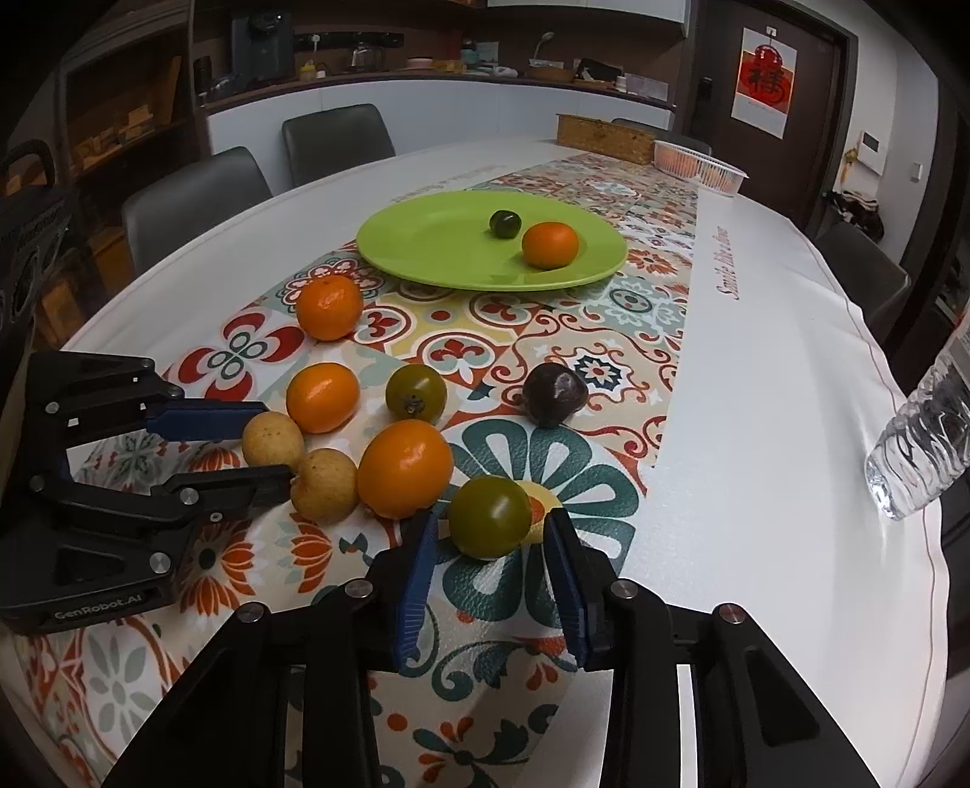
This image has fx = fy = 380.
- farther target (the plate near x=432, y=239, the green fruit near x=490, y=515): plate
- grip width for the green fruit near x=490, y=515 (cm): 3
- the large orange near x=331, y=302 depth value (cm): 18
